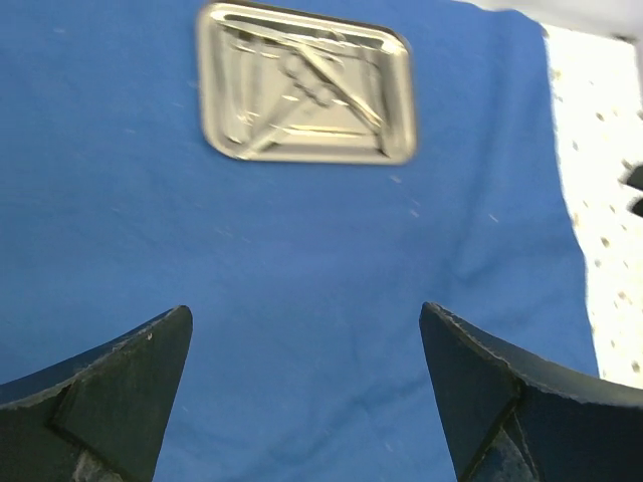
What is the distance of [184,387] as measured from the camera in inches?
13.88

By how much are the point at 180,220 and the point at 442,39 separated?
1.315 ft

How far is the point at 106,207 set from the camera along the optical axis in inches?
13.39

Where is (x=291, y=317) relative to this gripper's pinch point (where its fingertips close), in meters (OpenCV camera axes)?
(-0.028, 0.049, 0.246)

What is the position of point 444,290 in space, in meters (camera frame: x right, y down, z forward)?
(0.138, 0.055, 0.463)

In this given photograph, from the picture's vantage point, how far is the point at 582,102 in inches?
24.10

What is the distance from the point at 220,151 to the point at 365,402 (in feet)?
0.970

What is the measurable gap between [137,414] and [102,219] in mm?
285

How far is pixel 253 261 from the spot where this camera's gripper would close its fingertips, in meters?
0.246

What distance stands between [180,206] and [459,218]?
0.325m

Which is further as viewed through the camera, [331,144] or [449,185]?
[449,185]

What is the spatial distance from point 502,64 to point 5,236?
0.601 metres

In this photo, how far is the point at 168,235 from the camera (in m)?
0.357

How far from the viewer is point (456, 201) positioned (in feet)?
1.596

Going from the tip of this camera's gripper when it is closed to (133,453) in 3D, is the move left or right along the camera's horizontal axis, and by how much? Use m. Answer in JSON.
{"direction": "left", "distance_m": 0.043}

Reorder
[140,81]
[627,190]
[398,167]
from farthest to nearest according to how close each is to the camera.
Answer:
[627,190] → [398,167] → [140,81]

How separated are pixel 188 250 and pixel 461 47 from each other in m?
0.434

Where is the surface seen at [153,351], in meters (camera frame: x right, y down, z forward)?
(-0.051, 0.031, 0.113)

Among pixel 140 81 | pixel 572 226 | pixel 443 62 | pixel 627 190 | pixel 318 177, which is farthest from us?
pixel 627 190

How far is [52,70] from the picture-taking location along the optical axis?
1.091 ft

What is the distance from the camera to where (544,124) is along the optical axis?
1.856 feet

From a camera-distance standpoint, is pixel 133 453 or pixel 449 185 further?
pixel 449 185

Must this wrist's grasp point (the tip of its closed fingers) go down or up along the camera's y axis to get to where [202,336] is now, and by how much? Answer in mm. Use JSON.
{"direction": "down", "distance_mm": 62}

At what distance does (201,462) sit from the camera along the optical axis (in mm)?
352

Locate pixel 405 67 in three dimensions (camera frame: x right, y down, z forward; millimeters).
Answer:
(93, -213, 469)

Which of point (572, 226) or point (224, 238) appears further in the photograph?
point (572, 226)

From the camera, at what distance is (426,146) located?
18.83 inches
